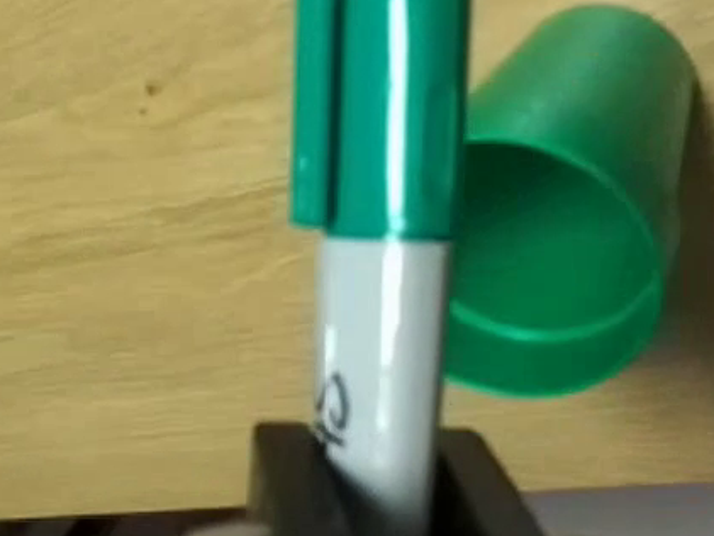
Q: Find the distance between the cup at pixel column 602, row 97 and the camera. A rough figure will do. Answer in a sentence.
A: From the viewpoint of this photo, the cup at pixel column 602, row 97 is 13 in away.
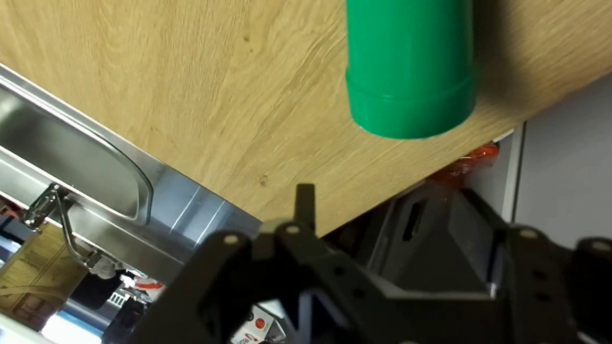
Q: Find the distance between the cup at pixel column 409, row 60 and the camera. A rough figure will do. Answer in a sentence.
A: From the viewpoint of this photo, the cup at pixel column 409, row 60 is 8 in away.
